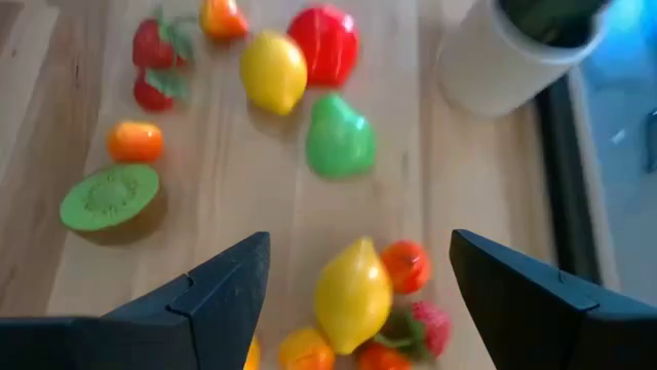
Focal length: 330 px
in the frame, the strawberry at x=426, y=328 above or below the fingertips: Below.
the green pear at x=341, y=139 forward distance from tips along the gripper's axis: 0.119 m.
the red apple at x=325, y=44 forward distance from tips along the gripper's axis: 0.155 m.
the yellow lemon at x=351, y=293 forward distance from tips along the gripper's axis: 0.050 m.
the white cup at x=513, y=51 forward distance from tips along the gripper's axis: 0.112 m.
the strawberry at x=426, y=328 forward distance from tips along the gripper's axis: 0.049 m.
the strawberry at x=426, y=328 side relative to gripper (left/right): Right.
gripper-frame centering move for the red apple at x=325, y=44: 0.017 m to the left and 0.066 m up.
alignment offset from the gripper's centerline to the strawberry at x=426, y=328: 0.040 m to the right and 0.083 m down.
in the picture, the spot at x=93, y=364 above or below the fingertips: Below.
